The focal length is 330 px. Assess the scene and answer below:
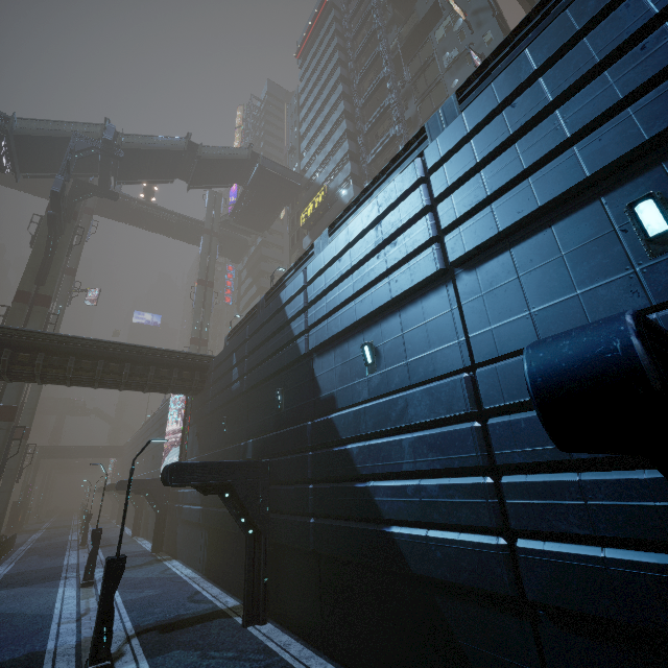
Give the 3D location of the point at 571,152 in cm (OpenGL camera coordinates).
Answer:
(399, 305, -562)

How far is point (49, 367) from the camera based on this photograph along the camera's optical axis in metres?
18.1

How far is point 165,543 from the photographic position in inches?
973

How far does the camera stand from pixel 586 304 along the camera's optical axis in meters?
5.22

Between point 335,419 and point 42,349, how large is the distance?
58.2 feet

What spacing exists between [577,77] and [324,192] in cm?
3081

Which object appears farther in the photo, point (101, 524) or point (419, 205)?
point (101, 524)

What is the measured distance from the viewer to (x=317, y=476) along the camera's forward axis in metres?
9.95

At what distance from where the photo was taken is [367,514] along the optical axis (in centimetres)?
798

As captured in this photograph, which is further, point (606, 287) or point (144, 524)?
point (144, 524)

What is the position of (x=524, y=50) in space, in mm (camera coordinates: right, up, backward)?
(3841, 5714, -6734)

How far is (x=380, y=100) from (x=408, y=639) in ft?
136

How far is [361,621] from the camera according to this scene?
7.81 metres

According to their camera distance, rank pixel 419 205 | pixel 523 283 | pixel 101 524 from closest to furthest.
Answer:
pixel 523 283
pixel 419 205
pixel 101 524

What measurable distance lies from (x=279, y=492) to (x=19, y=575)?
66.5ft

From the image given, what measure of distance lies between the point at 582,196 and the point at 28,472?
78.2 m

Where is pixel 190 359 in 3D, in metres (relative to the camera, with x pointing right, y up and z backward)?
(-9.49, -1.69, -22.08)

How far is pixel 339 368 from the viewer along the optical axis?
34.1 ft

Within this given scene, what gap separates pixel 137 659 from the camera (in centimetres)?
902

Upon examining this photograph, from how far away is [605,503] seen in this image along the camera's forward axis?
443 centimetres

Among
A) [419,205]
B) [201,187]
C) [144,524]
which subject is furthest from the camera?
[201,187]

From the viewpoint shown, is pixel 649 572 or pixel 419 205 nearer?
pixel 649 572

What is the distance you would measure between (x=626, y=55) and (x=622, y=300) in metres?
3.87
